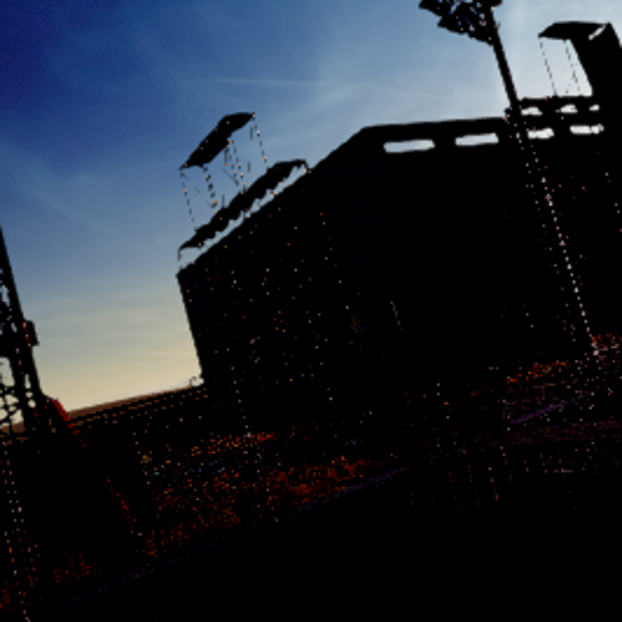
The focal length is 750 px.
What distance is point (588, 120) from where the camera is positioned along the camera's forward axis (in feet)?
116

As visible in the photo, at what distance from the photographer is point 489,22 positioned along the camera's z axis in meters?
19.7

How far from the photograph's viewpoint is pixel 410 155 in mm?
37433

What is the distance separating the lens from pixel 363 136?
105 feet
